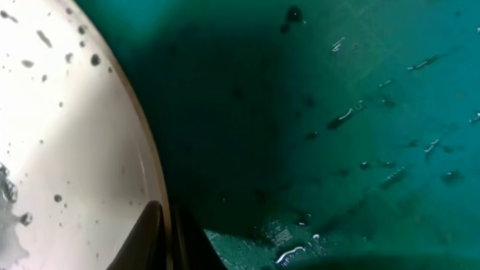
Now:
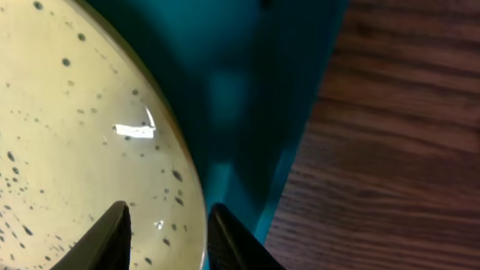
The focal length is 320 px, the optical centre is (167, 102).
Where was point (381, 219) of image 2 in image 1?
out of view
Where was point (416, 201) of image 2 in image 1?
out of view
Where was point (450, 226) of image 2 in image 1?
out of view
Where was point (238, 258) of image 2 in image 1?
on the gripper
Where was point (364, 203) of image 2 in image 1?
out of view
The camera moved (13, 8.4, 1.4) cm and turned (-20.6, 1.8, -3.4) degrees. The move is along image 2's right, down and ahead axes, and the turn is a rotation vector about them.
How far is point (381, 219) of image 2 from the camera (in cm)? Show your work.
In image 1: out of view, so can't triangulate
Depth by eye ≈ 10.4 cm
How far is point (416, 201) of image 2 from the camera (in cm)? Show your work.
In image 1: out of view, so can't triangulate
Depth by eye ≈ 9.8 cm
